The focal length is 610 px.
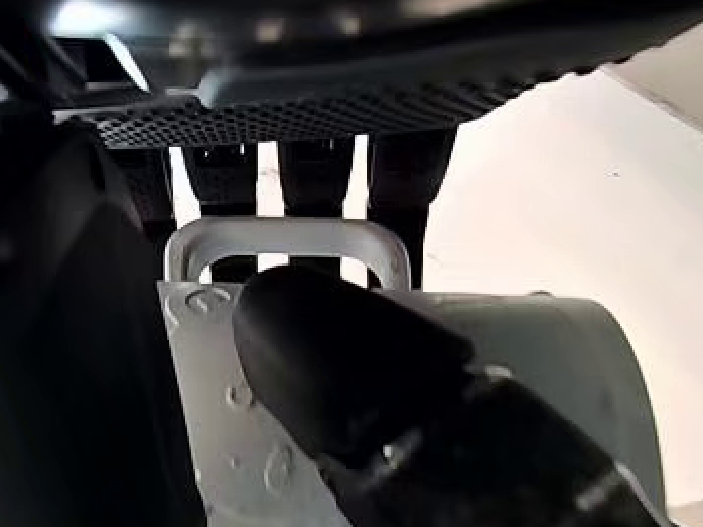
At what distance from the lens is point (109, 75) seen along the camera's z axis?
7.1 centimetres

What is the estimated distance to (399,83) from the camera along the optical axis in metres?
0.065

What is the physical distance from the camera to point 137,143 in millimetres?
98

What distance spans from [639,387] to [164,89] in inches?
3.18

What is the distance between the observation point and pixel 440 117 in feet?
0.306

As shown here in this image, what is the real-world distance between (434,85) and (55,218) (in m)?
0.043

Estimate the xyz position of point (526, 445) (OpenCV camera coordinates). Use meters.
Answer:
(0.017, 0.018, 0.062)

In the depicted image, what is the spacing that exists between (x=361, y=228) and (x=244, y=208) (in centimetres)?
3.0

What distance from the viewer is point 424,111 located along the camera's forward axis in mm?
88

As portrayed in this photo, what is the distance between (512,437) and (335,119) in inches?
2.02

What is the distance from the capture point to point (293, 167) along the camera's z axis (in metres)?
0.139

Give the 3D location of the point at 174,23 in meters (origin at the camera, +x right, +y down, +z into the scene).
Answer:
(-0.015, -0.020, 0.052)

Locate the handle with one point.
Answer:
(287,246)

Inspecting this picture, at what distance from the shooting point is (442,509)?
6.1 cm

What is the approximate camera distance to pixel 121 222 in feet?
0.195
